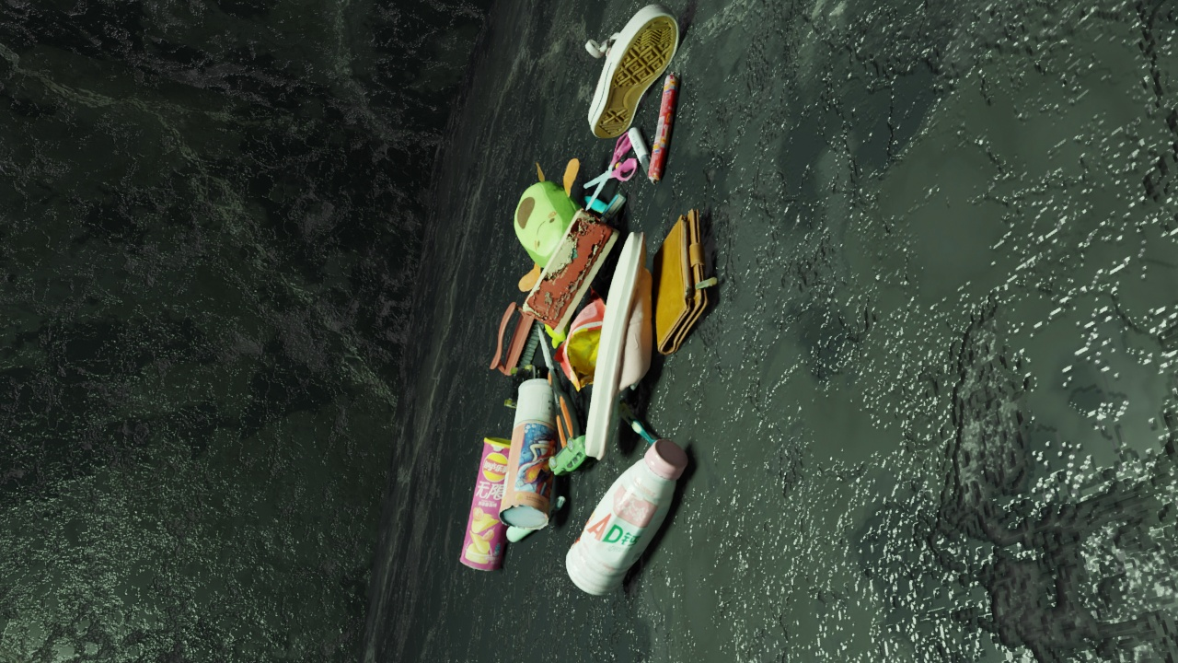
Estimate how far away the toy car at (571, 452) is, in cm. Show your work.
Opposite edges: (549, 468), (585, 436)
Physical span across the line of sight ≈ 6.4 cm
Span in pixels = sqrt((585 - 549)^2 + (468 - 436)^2) = 48 px
Focal length ≈ 840 px
Distance = focal length * physical span / span in pixels = 840 * 6.4 / 48 = 112.0 cm
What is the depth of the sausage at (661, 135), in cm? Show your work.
Opposite edges: (673, 73), (653, 182)
Physical span across the line of sight ≈ 14.4 cm
Span in pixels = sqrt((673 - 653)^2 + (182 - 73)^2) = 111 px
Distance = focal length * physical span / span in pixels = 840 * 14.4 / 111 = 109.0 cm
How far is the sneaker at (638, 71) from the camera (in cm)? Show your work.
Opposite edges: (670, 13), (593, 135)
Physical span across the line of sight ≈ 20.3 cm
Span in pixels = sqrt((670 - 593)^2 + (135 - 13)^2) = 144 px
Distance = focal length * physical span / span in pixels = 840 * 20.3 / 144 = 118.4 cm
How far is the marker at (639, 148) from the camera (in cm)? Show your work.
Opposite edges: (631, 127), (648, 165)
Physical span across the line of sight ≈ 5.7 cm
Span in pixels = sqrt((648 - 631)^2 + (165 - 127)^2) = 42 px
Distance = focal length * physical span / span in pixels = 840 * 5.7 / 42 = 114.0 cm
